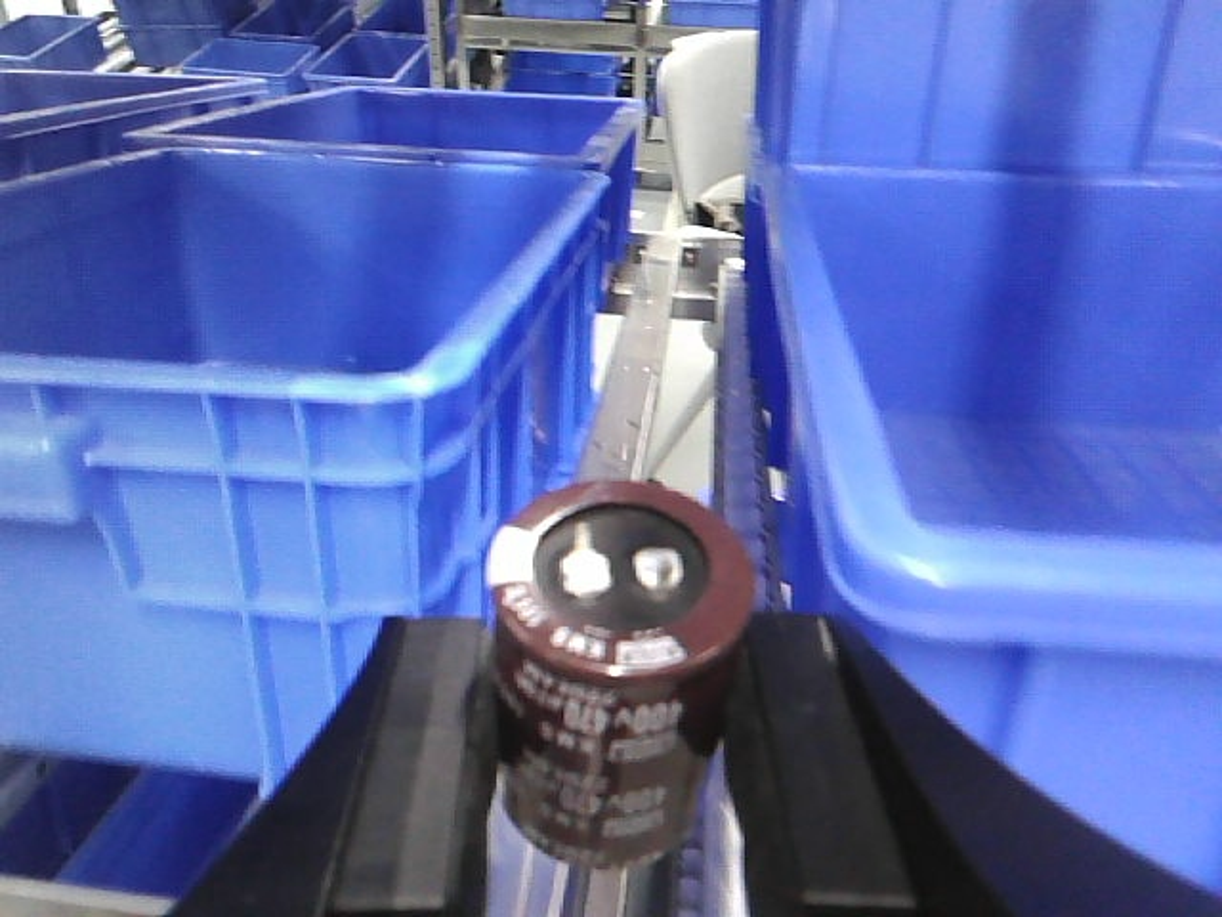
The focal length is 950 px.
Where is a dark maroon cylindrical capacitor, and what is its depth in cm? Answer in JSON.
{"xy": [621, 583], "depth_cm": 9.8}
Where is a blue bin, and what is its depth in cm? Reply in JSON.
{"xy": [350, 457], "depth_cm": 27.5}
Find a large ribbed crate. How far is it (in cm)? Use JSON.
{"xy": [62, 138], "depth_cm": 76.2}
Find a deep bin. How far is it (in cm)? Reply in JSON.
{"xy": [1003, 339], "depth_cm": 63.4}
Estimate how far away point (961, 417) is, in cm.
66.0
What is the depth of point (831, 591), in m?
0.238
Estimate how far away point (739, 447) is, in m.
0.647
